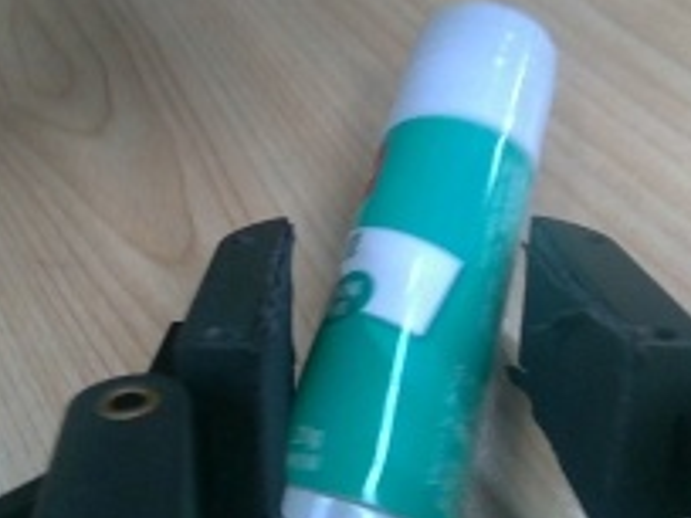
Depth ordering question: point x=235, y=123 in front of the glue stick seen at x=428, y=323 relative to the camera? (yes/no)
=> No.
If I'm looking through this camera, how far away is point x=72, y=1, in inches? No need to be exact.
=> About 6 inches.
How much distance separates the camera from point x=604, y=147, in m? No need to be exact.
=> About 0.13 metres.
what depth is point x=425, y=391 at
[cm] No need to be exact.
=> About 9 centimetres.
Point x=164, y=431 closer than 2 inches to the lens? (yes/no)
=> No.
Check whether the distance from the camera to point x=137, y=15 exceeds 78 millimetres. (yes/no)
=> Yes.
